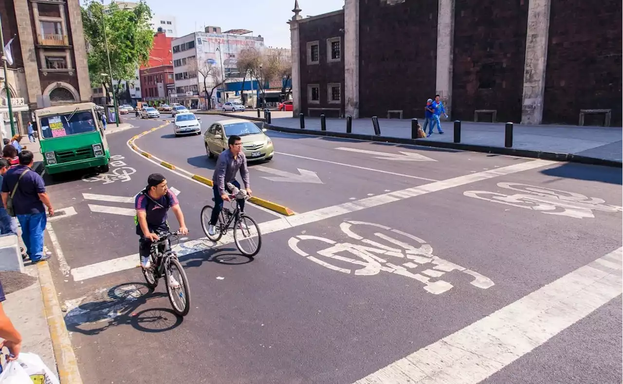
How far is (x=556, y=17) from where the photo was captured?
2203 cm

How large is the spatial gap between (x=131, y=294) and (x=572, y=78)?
2327cm

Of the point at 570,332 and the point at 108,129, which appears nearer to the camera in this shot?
the point at 570,332

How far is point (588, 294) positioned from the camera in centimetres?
508

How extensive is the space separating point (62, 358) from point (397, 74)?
30.0 meters

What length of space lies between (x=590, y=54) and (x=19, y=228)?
2383 cm

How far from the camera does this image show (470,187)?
34.7 feet

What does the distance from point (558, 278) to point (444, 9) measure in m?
25.0

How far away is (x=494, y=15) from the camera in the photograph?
2462 centimetres

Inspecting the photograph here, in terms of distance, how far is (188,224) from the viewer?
8.66m

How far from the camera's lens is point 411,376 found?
379 centimetres

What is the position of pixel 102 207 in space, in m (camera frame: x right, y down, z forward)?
(-4.95, 0.36, 10.57)

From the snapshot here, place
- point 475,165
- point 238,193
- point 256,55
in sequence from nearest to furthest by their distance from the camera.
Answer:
point 238,193
point 475,165
point 256,55

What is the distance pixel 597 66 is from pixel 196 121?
21938mm

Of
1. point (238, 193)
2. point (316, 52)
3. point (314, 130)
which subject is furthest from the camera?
point (316, 52)

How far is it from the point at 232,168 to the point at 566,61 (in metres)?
21.3

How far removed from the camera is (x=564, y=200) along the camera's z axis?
903cm

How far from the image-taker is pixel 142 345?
4.55 m

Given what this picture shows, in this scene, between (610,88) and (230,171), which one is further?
(610,88)

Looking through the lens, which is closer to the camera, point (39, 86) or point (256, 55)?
point (39, 86)

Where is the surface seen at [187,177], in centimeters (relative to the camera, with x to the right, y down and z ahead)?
(-375, -44, 1344)

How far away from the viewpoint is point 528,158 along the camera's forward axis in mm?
14617

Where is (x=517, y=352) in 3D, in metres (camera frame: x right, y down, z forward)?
(1.88, 1.46, 4.06)
